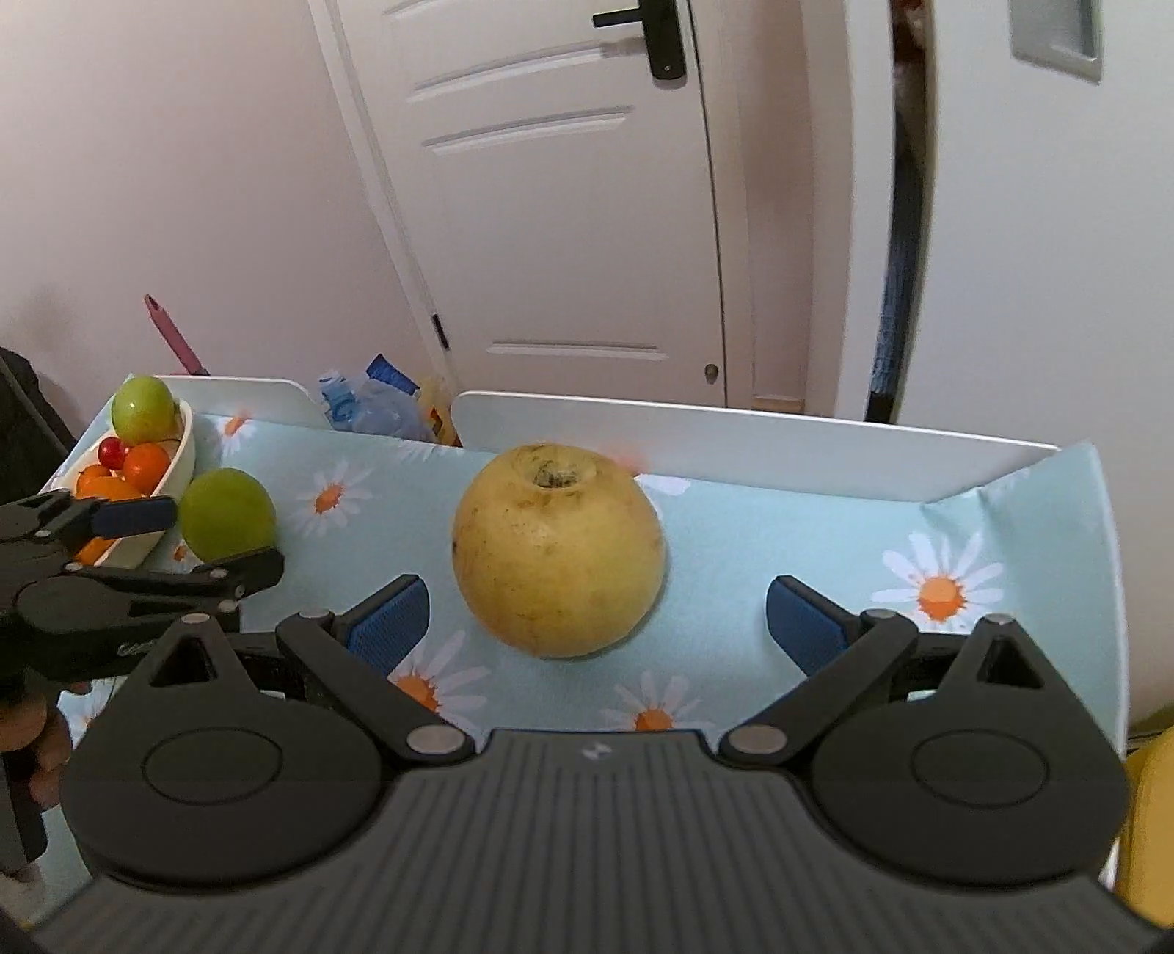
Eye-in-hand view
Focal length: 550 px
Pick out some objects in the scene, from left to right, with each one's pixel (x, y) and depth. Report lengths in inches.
- orange fruit: [145, 465], 11.2 in
- pink handle: [175, 340], 19.9 in
- white fruit bowl: [183, 469], 11.0 in
- clear plastic bag: [372, 406], 38.4 in
- white door: [553, 197], 42.1 in
- yellow apple: [558, 551], 6.1 in

